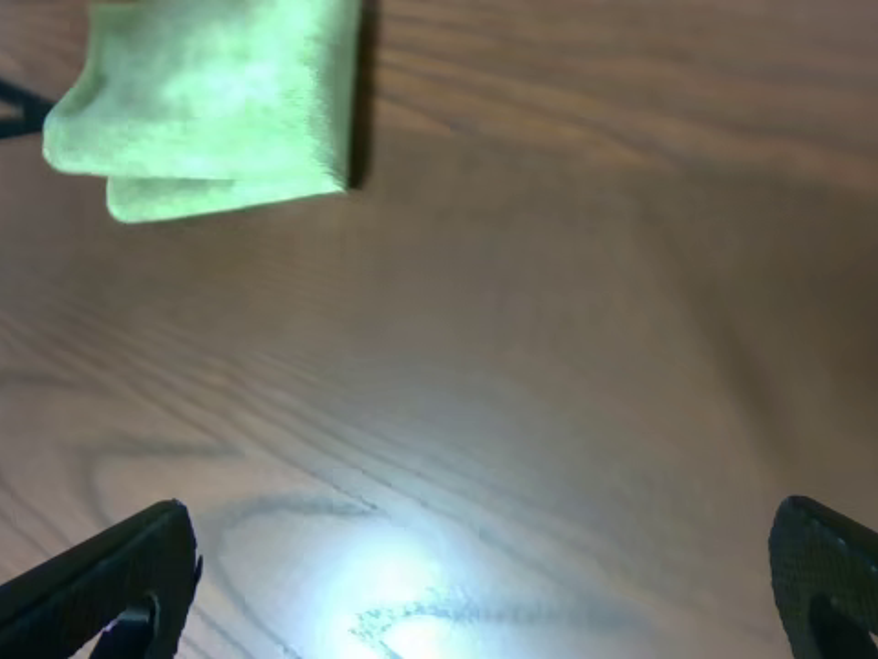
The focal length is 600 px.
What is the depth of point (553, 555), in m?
0.235
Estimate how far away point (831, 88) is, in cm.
23.6
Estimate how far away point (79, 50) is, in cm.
39.3
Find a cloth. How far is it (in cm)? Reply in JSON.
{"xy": [205, 110], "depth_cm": 28.6}
